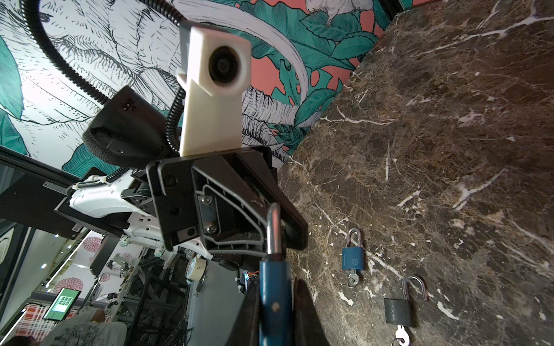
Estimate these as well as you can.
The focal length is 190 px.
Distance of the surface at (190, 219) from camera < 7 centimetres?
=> No.
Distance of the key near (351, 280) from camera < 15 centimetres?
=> No.
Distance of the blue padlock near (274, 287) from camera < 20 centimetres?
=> Yes.
